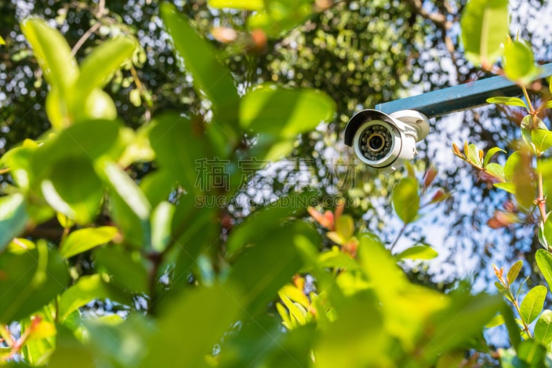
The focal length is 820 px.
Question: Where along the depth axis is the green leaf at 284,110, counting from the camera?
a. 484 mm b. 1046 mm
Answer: a. 484 mm

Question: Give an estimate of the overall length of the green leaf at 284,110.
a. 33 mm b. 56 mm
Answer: b. 56 mm

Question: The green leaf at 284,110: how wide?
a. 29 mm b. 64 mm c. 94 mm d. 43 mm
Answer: a. 29 mm

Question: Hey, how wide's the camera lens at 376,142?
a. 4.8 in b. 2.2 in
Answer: b. 2.2 in

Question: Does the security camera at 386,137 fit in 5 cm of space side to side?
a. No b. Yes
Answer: a. No

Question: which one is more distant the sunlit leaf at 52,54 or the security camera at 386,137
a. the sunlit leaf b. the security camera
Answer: b. the security camera

